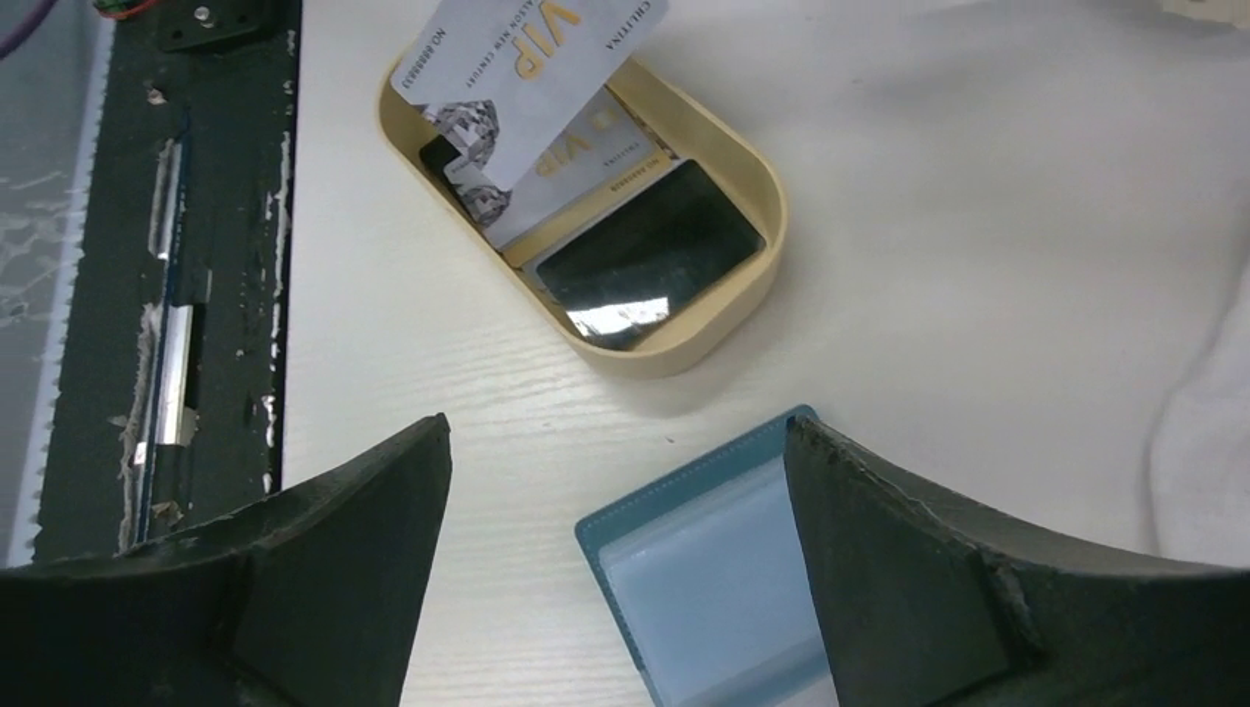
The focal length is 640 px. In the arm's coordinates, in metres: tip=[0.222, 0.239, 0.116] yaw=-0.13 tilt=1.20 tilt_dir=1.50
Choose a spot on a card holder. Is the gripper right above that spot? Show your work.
Card holder: pixel (708, 582)
Going straight down, the gripper lands at: (654, 480)
Gap right in the picture ~ 0.019 m
Gap up in the picture ~ -0.038 m
Picture right, in the arm's axes = (cos(yaw), sin(yaw)) = (cos(-0.13), sin(-0.13)) = (0.992, -0.130)
Picture up, in the arm's axes = (-sin(yaw), cos(yaw)) = (0.130, 0.992)
Move = gap right * picture right + gap up * picture up = 0.019 * (0.992, -0.130) + (-0.038) * (0.130, 0.992) = (0.014, -0.040) m
Goal = tip + move = (0.222, 0.239) + (0.014, -0.040) = (0.236, 0.199) m
Distance to move = sqrt(0.014**2 + (-0.040)**2) = 0.042 m
Lined up (within 0.02 m)? 0.042 >= 0.02, so no
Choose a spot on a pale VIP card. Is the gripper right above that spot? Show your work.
Pale VIP card: pixel (524, 67)
Going straight down, the gripper lands at: (654, 480)
Gap right in the picture ~ -0.033 m
Gap up in the picture ~ 0.123 m
Picture right, in the arm's axes = (cos(yaw), sin(yaw)) = (cos(-0.13), sin(-0.13)) = (0.992, -0.130)
Picture up, in the arm's axes = (-sin(yaw), cos(yaw)) = (0.130, 0.992)
Move = gap right * picture right + gap up * picture up = -0.033 * (0.992, -0.130) + 0.123 * (0.130, 0.992) = (-0.017, 0.126) m
Goal = tip + move = (0.222, 0.239) + (-0.017, 0.126) = (0.205, 0.365) m
Distance to move = sqrt((-0.017)**2 + 0.126**2) = 0.127 m
Lined up (within 0.02 m)? 0.127 >= 0.02, so no
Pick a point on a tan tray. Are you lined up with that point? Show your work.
Tan tray: pixel (693, 342)
Going straight down, the gripper lands at: (654, 480)
Gap right in the picture ~ 0.017 m
Gap up in the picture ~ 0.047 m
Picture right, in the arm's axes = (cos(yaw), sin(yaw)) = (cos(-0.13), sin(-0.13)) = (0.992, -0.130)
Picture up, in the arm's axes = (-sin(yaw), cos(yaw)) = (0.130, 0.992)
Move = gap right * picture right + gap up * picture up = 0.017 * (0.992, -0.130) + 0.047 * (0.130, 0.992) = (0.023, 0.044) m
Goal = tip + move = (0.222, 0.239) + (0.023, 0.044) = (0.245, 0.283) m
Distance to move = sqrt(0.023**2 + 0.044**2) = 0.050 m
Lined up (within 0.02 m)? 0.050 >= 0.02, so no
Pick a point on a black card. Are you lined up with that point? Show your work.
Black card: pixel (649, 251)
Going straight down, the gripper lands at: (654, 480)
Gap right in the picture ~ 0.000 m
Gap up in the picture ~ 0.096 m
Picture right, in the arm's axes = (cos(yaw), sin(yaw)) = (cos(-0.13), sin(-0.13)) = (0.992, -0.130)
Picture up, in the arm's axes = (-sin(yaw), cos(yaw)) = (0.130, 0.992)
Move = gap right * picture right + gap up * picture up = 0.000 * (0.992, -0.130) + 0.096 * (0.130, 0.992) = (0.012, 0.095) m
Goal = tip + move = (0.222, 0.239) + (0.012, 0.095) = (0.234, 0.334) m
Distance to move = sqrt(0.012**2 + 0.095**2) = 0.096 m
Lined up (within 0.02 m)? 0.096 >= 0.02, so no
